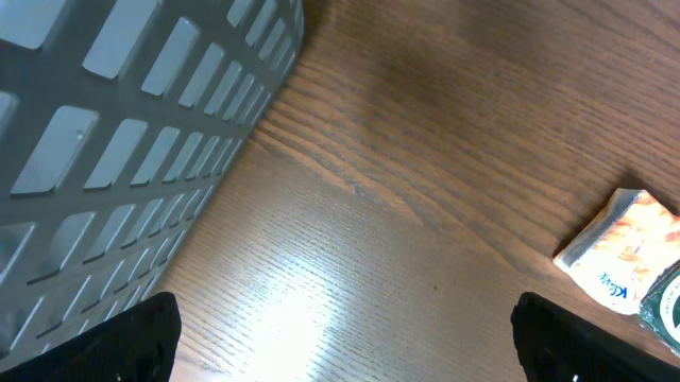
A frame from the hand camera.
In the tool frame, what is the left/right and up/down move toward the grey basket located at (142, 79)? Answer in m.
left 0.066 m; up 0.056 m
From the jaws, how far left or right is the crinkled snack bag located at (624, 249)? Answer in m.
right 0.192 m
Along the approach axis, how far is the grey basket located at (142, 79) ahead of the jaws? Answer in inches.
1.9 in
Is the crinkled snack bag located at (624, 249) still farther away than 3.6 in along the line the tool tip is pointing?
yes
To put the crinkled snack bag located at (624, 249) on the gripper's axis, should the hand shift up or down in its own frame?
down
